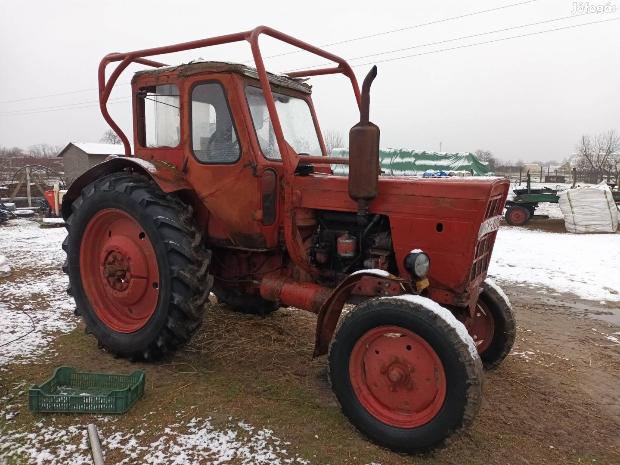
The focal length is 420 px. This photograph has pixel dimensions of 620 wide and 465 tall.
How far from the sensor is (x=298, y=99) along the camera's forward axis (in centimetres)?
395

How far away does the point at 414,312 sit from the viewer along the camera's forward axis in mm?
2406

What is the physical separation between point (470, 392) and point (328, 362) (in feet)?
2.80

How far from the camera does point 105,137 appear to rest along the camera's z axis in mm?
48781

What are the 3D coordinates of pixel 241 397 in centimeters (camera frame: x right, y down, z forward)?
(-49, 118, 301)

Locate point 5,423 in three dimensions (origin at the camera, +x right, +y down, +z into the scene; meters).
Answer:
(-1.89, 1.18, 2.62)

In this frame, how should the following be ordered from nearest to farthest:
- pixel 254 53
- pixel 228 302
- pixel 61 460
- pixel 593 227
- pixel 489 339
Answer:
1. pixel 61 460
2. pixel 254 53
3. pixel 489 339
4. pixel 228 302
5. pixel 593 227

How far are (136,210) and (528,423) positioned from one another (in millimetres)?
3176

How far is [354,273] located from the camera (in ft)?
9.09

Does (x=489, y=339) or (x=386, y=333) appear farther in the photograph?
(x=489, y=339)

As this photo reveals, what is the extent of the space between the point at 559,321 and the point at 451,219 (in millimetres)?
3097

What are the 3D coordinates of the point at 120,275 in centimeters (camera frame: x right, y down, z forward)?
(-160, 36, 357)

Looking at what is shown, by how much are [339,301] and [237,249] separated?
1.30 metres

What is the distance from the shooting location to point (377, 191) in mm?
2795

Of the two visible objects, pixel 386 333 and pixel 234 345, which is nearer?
pixel 386 333

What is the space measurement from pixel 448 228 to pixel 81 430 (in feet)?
8.54

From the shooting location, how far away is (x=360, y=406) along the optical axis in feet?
8.46

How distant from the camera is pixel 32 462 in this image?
7.54ft

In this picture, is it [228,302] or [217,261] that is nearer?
[217,261]

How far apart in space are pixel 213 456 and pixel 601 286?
6376 mm

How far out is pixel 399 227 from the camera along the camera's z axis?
2.91m

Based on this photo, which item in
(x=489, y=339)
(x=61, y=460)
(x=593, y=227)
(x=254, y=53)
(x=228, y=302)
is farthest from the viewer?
(x=593, y=227)

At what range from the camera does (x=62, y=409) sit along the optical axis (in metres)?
2.72
